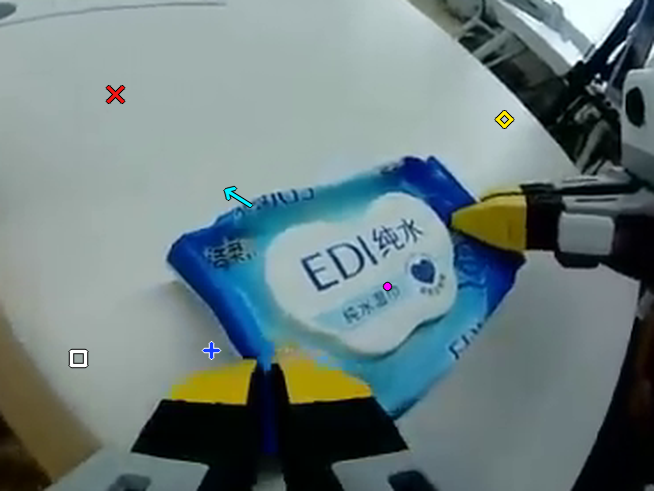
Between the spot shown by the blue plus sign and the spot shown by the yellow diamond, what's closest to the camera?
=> spot shown by the blue plus sign
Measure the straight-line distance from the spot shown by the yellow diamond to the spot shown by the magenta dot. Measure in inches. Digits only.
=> 15.8
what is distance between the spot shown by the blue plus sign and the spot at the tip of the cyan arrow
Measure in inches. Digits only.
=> 3.8
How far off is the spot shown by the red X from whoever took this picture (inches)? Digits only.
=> 8.4
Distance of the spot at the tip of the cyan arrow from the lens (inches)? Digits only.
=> 8.4
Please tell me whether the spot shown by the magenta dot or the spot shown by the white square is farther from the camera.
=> spot shown by the magenta dot
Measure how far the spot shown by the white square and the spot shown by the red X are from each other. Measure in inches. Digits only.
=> 7.1
